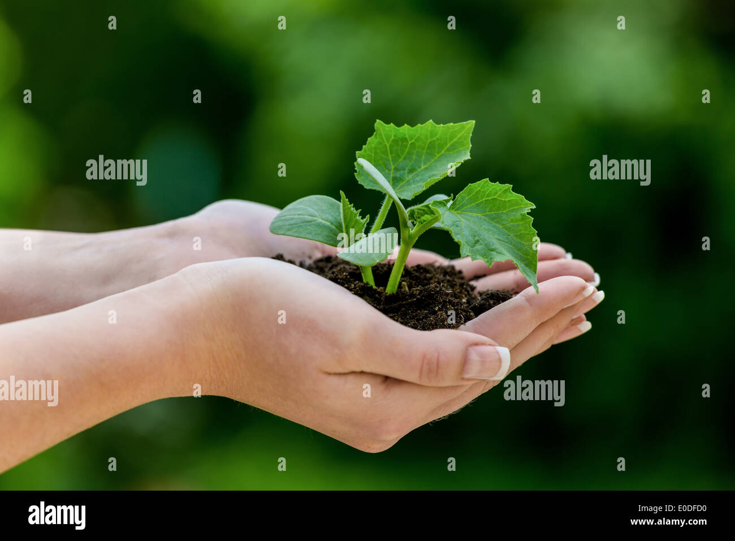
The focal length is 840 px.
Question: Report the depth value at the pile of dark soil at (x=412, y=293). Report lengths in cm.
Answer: It's roughly 34.1 centimetres from the lens.

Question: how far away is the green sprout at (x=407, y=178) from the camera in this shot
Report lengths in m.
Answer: It's 0.351 metres away.

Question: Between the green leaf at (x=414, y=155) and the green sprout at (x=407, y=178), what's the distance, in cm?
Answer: 1.0 centimetres or so.

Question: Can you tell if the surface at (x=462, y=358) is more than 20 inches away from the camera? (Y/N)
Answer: N.

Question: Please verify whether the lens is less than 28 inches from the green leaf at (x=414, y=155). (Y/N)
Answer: Y.

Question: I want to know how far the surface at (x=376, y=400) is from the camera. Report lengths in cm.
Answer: It's roughly 30.6 centimetres from the lens.

